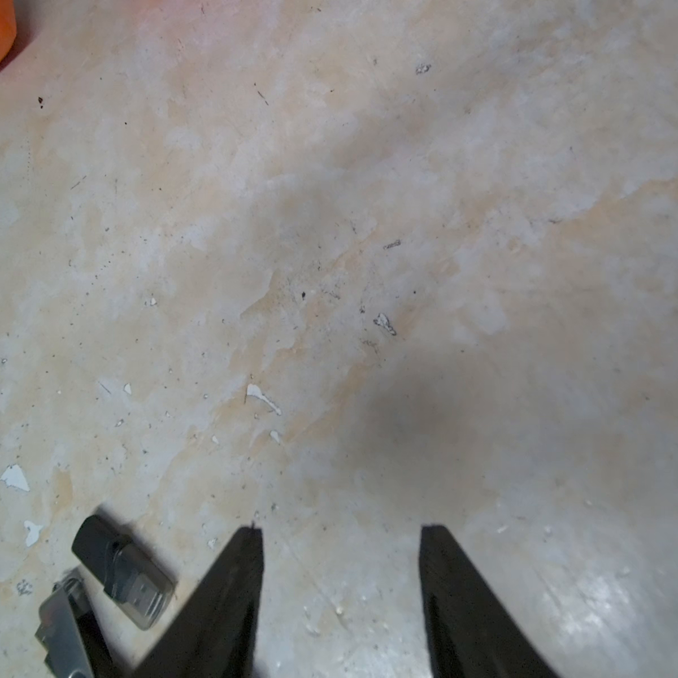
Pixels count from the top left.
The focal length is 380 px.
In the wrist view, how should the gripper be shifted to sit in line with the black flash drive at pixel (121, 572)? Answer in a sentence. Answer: Move 9.0 centimetres left and 7.6 centimetres down to align with the black flash drive at pixel (121, 572).
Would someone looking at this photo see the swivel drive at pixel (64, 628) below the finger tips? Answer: Yep.
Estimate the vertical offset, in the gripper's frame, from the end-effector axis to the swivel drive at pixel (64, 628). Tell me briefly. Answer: Roughly 9.7 centimetres down.
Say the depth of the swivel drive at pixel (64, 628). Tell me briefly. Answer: That's 16.8 centimetres.
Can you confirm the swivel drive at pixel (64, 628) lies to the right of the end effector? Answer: Nope
